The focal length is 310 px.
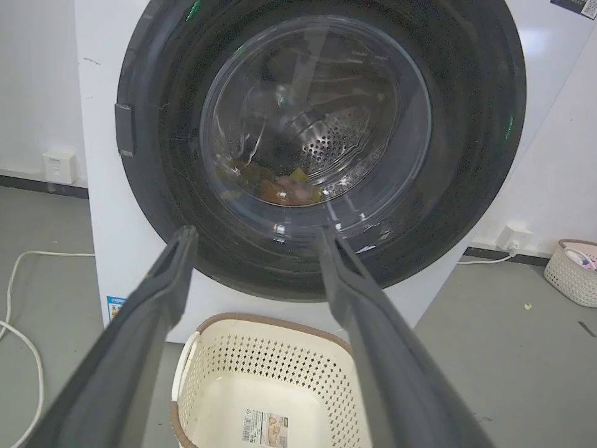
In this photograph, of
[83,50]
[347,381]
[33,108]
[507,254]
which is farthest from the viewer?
[507,254]

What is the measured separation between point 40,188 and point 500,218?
5.497ft

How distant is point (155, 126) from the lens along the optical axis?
1.163 ft

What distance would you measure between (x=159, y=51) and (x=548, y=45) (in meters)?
0.462

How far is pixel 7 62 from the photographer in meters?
0.740

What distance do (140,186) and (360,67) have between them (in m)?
0.327

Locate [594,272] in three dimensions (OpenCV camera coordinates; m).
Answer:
(1.022, 0.167, 1.141)

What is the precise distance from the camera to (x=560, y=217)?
124.2 cm

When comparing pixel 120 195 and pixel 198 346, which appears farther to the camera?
pixel 198 346

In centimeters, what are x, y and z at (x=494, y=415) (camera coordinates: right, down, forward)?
(42.7, 42.0, 70.9)

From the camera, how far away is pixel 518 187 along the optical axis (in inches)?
45.06

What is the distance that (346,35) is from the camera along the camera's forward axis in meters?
0.364

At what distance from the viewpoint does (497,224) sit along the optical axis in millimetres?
1227

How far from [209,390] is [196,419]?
58mm

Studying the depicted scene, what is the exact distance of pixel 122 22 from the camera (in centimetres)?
31.0

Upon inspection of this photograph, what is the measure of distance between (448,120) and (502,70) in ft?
0.244

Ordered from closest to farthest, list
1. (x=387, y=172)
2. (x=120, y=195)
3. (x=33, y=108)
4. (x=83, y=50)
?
(x=83, y=50), (x=120, y=195), (x=387, y=172), (x=33, y=108)

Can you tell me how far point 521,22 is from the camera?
0.368 meters

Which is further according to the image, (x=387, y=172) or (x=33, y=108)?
(x=33, y=108)

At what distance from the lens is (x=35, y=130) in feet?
2.797

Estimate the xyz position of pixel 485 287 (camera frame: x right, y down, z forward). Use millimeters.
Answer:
(639, 218, 1129)

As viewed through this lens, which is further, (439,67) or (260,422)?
(260,422)

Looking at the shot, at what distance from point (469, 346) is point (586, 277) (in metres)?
0.636
